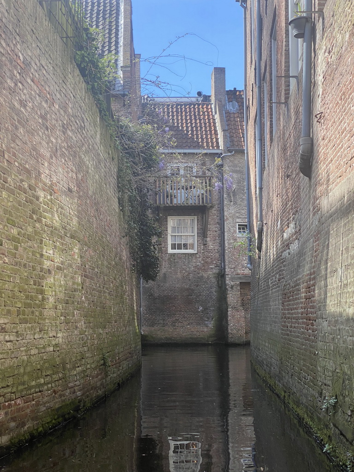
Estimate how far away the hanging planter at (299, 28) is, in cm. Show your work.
Endpoints: (298, 15), (298, 38)
Real size ≈ 29.8 cm
Apparent size = 38 - 15 = 23 px
Focal length ≈ 540 px
Distance = focal length × real size / apparent size = 540 × 29.8 / 23 = 699.7 cm
